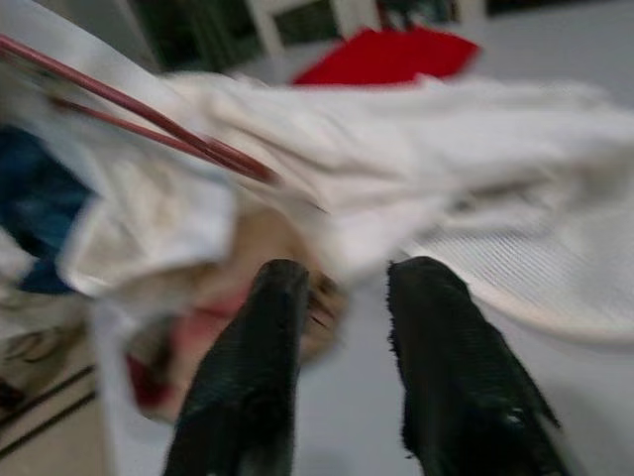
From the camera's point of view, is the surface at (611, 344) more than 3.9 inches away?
yes
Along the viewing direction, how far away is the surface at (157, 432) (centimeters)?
roughly 19.3 centimeters
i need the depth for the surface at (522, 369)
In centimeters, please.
roughly 6.4 centimeters
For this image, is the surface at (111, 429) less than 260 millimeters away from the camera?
yes
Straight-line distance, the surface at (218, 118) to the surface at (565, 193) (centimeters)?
roughly 21.4 centimeters
